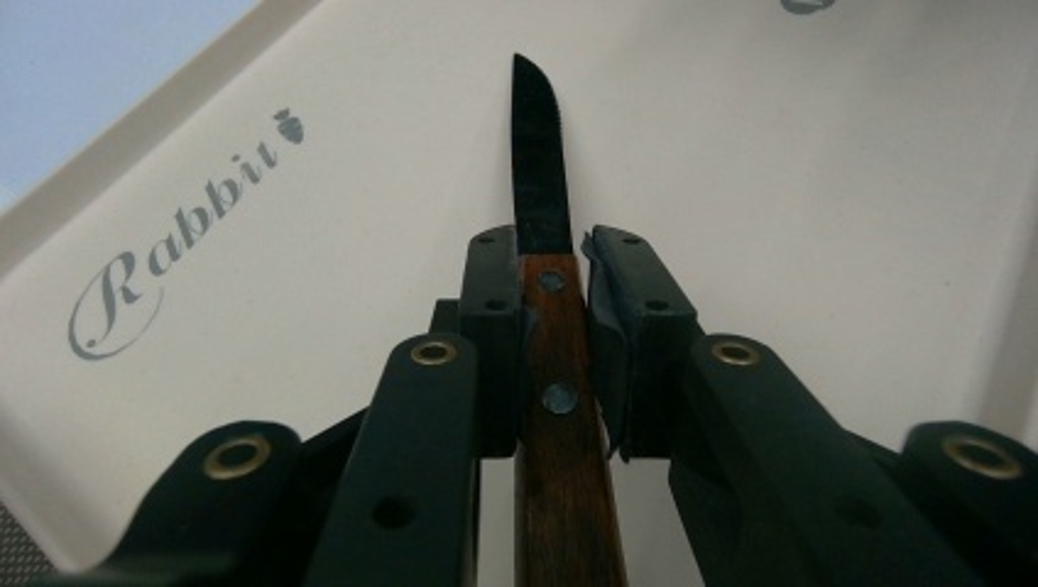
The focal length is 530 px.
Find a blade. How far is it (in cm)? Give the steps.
Position in the image: (539, 169)
Opposite edges: (512, 156), (561, 152)
Apparent size = √((561 − 512)² + (156 − 152)²) = 49 px
Physical size ≈ 1.3 cm
Distance from the camera = focal length × physical size / apparent size = 530 × 1.3 / 49 = 14.1 cm
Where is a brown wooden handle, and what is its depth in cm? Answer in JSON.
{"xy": [566, 531], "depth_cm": 7.7}
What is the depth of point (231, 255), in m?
0.163
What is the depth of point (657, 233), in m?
0.147
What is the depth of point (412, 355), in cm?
7.6
